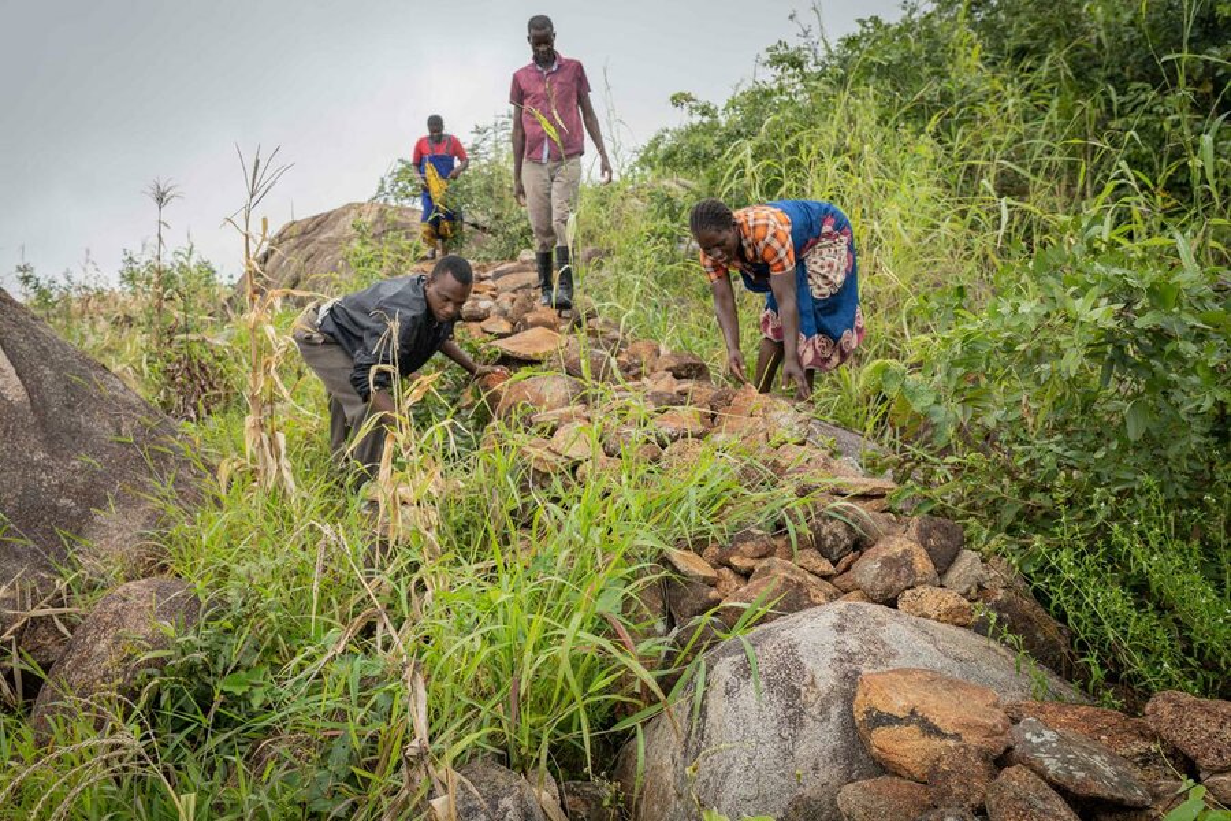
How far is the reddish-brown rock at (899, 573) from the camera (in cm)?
277.3
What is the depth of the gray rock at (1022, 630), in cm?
265.4
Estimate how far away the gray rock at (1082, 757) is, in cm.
186.5
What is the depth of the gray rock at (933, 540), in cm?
289.1
